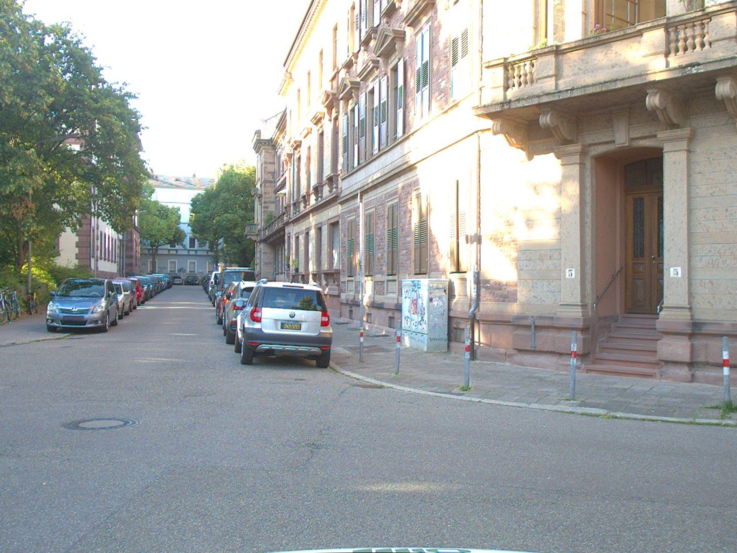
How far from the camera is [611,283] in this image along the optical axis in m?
14.4

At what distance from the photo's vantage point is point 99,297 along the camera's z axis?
2440 cm

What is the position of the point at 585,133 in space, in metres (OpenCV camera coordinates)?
(4.00, -2.52, 13.71)

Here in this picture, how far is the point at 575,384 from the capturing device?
12.2 m

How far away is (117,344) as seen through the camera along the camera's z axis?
1919 cm

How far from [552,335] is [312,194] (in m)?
23.5

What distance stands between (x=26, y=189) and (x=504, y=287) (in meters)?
19.0

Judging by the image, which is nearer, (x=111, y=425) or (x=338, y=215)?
(x=111, y=425)

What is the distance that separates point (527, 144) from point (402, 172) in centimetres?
684

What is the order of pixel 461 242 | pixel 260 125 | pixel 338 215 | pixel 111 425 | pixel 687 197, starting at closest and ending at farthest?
pixel 111 425, pixel 687 197, pixel 461 242, pixel 338 215, pixel 260 125

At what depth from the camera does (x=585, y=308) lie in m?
13.7

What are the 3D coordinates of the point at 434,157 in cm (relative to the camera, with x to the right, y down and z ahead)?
(163, -279, 1833)

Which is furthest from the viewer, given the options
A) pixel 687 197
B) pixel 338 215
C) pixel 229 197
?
pixel 229 197

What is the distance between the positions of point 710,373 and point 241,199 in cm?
6708

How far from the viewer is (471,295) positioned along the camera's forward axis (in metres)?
16.1

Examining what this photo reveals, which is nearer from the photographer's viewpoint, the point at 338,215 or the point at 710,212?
the point at 710,212

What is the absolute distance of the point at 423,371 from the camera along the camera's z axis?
45.9ft

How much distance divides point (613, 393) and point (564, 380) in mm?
1352

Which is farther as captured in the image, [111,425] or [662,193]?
[662,193]

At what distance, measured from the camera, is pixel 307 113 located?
37.5 m

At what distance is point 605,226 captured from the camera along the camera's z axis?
14241mm

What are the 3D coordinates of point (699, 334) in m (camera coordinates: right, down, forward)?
(5.46, 0.92, 12.26)

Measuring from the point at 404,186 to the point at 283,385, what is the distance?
10.4 meters
